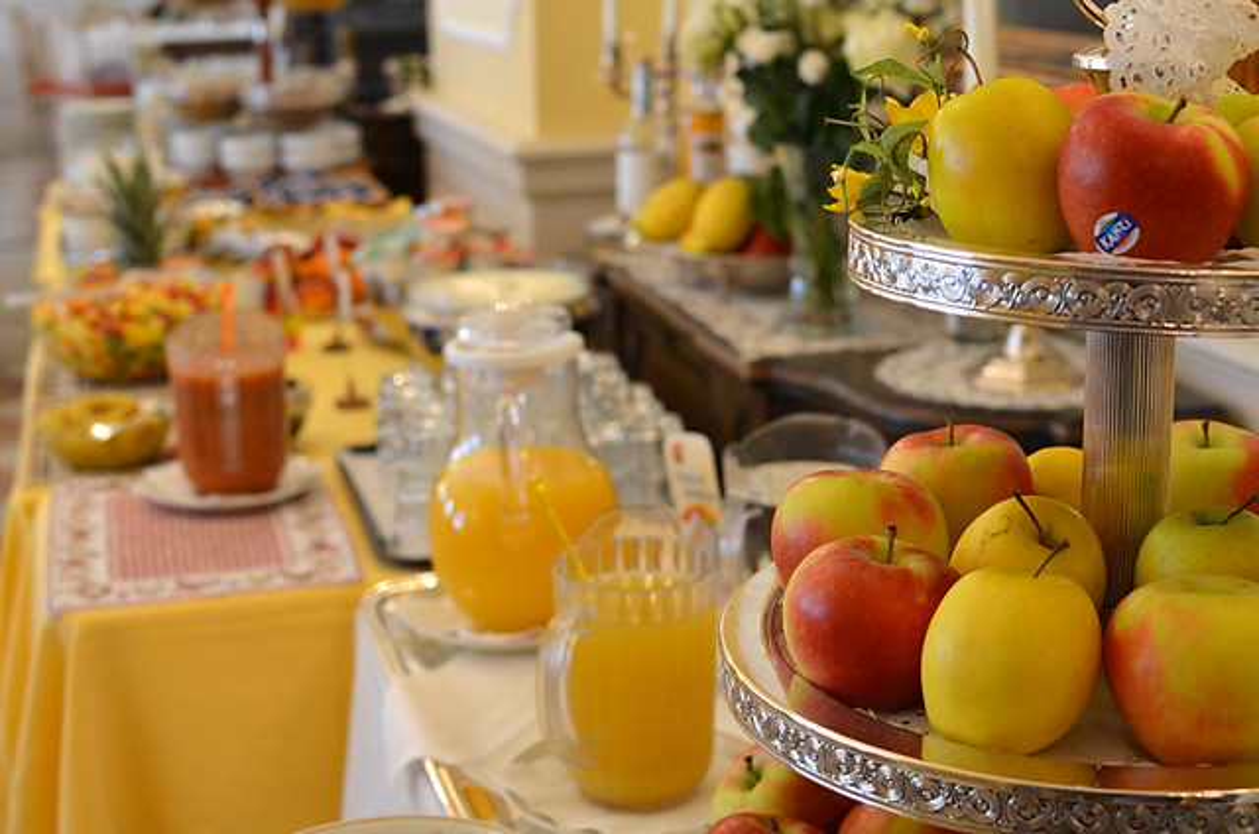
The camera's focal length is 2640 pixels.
Q1. What is the distance between the camera and the glass pitcher of orange juice seen at (x=512, y=465)? I need it in metres. Leave out the unit.
A1. 1.83

Q2. How long is the glass pitcher of orange juice seen at (x=512, y=465)? I need it in metres. Leave out the unit.
A2. 0.23

Q3. Before the grasp: does the green apple seen at (x=1010, y=659) fit within a 0.1 metres grip aperture? Return a boolean.
A3. True

Q4. What's the grasp width for the red apple seen at (x=1151, y=178)? I need it in metres. Leave out the unit.
A4. 0.07

Q5. Range to the green apple seen at (x=1010, y=659)? I need it in metres. Leave out the unit.
A5. 1.21

Q6. Estimate the distance from the camera to the red apple seen at (x=1151, y=178). I need it in metres. Leave out the unit.
A6. 1.21

